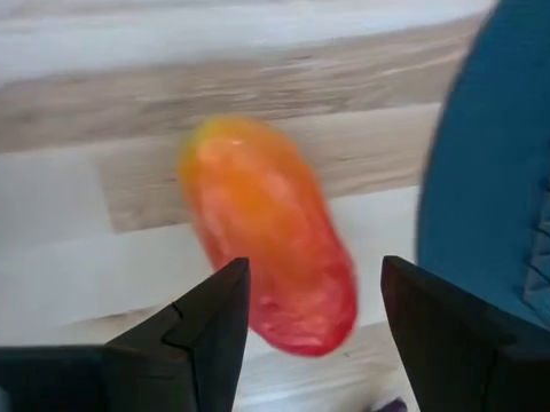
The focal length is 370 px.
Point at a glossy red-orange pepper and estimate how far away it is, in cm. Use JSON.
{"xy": [261, 221], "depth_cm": 14.5}
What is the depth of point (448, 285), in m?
0.085
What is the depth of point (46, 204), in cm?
16.6
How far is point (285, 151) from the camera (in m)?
0.150
